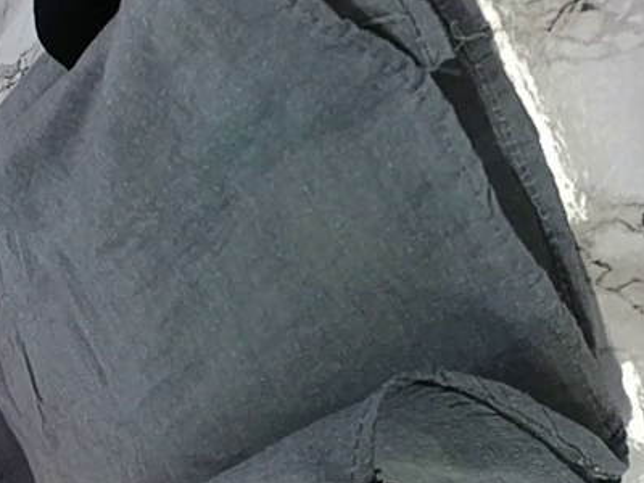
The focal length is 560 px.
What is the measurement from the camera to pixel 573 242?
13.4 centimetres

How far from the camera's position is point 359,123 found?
14.4 centimetres

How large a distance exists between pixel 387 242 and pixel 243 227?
0.049m

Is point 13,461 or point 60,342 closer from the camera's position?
point 60,342

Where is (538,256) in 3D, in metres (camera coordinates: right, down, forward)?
(0.057, 0.004, 0.139)

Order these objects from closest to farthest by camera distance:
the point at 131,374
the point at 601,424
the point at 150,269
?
the point at 601,424, the point at 150,269, the point at 131,374

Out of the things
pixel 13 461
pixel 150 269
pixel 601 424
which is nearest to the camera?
pixel 601 424

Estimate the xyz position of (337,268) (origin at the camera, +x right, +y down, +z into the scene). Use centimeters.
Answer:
(0.5, 0.8, 16.7)

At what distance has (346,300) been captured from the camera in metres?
0.168

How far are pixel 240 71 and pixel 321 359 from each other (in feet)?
0.309

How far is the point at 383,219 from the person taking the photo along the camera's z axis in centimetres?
15.4

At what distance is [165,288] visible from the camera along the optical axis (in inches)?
8.10

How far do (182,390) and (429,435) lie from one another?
11.0 cm

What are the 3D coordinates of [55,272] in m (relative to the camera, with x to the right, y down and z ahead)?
(-0.125, 0.015, 0.241)

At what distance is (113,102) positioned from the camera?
0.515 feet

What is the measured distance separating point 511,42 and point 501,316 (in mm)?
73

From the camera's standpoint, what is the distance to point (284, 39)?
5.11 inches

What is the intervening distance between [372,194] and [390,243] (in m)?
0.015

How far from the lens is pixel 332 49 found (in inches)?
5.08

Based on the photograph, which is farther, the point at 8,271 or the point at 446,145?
the point at 8,271

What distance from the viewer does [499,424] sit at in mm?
135

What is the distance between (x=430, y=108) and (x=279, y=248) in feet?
0.222

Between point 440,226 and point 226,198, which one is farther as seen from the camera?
point 226,198
